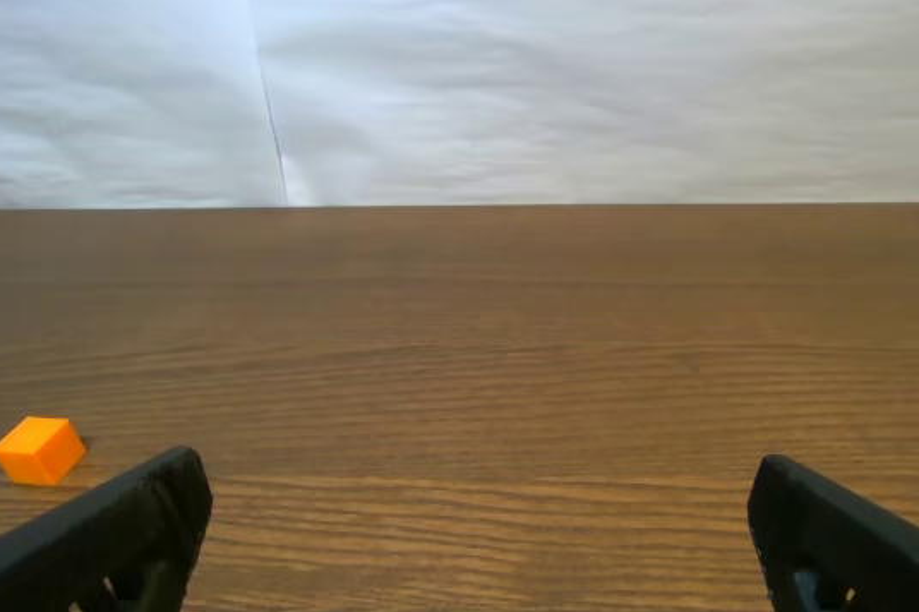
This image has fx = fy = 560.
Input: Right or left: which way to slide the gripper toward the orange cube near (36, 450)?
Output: left
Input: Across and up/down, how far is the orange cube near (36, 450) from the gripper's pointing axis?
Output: left 9.6 inches; down 5.4 inches
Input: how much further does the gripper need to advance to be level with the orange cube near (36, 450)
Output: about 6.1 inches
